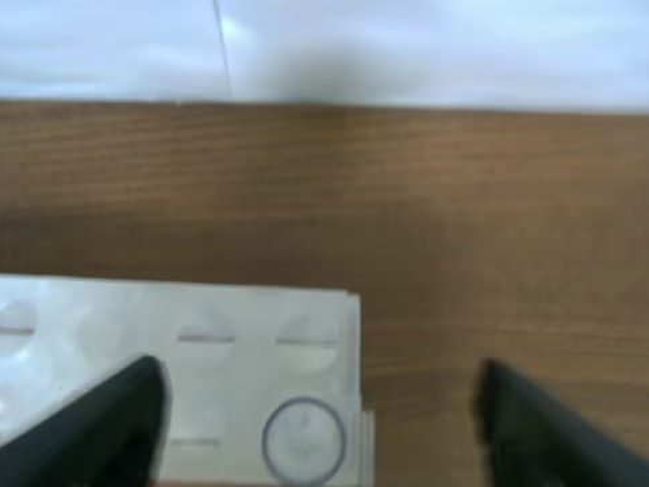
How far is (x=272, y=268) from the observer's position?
236mm

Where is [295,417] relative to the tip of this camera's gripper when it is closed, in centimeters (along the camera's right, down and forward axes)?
(-0.8, 2.0, 3.0)

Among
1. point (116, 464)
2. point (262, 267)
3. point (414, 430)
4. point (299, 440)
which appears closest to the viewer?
point (116, 464)

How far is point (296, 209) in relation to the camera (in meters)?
0.250

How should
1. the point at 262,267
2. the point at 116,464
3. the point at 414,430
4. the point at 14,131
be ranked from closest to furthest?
the point at 116,464 < the point at 414,430 < the point at 262,267 < the point at 14,131

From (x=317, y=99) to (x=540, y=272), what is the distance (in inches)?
6.55

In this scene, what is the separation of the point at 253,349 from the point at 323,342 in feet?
0.069

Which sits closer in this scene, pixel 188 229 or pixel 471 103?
pixel 188 229

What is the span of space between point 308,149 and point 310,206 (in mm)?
38

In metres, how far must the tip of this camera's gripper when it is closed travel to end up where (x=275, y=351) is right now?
0.037

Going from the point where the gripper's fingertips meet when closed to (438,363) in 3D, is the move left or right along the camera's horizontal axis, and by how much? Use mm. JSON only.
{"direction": "right", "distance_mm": 58}

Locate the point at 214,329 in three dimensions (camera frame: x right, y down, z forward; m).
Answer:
(-0.033, 0.026, 0.132)

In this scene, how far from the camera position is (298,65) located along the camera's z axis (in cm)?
25.1

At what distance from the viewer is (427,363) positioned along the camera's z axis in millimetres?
221

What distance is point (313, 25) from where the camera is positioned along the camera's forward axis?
0.225m

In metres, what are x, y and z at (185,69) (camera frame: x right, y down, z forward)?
(-0.078, -0.098, 0.249)

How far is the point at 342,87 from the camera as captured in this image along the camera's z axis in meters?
0.267

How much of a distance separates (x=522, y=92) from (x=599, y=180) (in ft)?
0.234

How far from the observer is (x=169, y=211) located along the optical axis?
24.4cm

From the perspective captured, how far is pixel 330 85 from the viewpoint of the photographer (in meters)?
0.266

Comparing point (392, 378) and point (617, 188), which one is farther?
point (617, 188)

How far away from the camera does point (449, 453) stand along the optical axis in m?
0.206

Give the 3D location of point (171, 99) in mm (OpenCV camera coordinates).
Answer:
(-95, -89, 271)

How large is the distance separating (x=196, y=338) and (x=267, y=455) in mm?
39

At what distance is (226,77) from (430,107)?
0.418ft

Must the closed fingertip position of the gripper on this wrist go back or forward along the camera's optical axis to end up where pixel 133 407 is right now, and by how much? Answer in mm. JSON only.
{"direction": "back", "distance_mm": 18}

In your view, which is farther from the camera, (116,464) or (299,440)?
(299,440)
